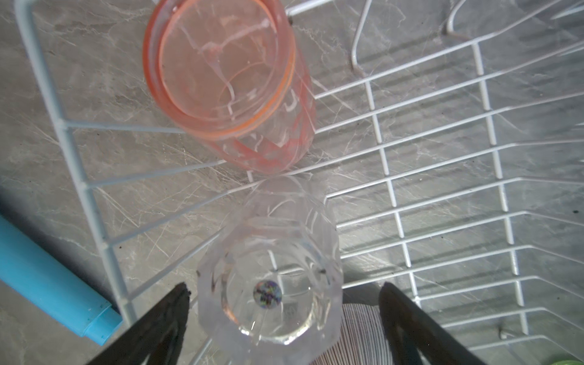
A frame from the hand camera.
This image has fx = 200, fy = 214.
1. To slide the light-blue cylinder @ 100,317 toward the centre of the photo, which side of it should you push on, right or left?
left
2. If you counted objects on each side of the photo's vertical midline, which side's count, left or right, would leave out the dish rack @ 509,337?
left
